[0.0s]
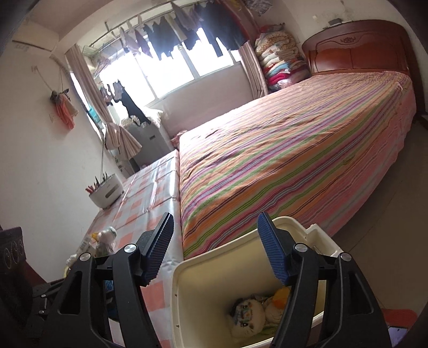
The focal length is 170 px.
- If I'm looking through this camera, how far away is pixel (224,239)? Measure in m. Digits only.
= 0.35
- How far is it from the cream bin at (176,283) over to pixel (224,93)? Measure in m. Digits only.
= 2.89
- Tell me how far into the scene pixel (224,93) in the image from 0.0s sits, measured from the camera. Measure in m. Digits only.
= 2.61
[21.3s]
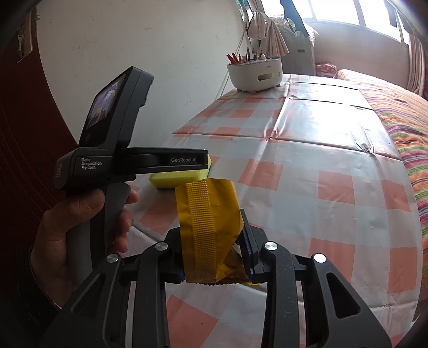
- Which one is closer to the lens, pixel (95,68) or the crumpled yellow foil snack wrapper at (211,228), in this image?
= crumpled yellow foil snack wrapper at (211,228)
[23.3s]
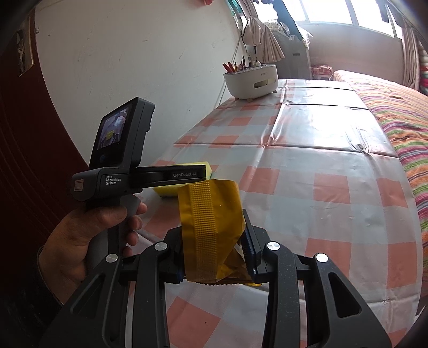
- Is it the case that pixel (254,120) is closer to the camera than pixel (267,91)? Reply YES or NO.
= YES
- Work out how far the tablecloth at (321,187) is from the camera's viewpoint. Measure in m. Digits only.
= 0.20
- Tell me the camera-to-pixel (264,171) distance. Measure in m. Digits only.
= 0.26
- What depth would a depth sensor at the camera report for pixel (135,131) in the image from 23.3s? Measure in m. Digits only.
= 0.14
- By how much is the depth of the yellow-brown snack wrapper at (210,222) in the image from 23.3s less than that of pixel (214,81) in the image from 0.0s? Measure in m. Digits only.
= 2.43
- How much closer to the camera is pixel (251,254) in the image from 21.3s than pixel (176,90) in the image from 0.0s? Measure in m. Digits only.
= 2.36
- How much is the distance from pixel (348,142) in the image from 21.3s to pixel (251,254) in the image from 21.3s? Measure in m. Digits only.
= 0.30
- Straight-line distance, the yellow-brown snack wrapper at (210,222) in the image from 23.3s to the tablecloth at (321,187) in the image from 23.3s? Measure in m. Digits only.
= 0.19
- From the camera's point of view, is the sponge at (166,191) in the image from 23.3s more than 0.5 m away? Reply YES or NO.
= NO
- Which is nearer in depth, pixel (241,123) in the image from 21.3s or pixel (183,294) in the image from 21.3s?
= pixel (183,294) in the image from 21.3s
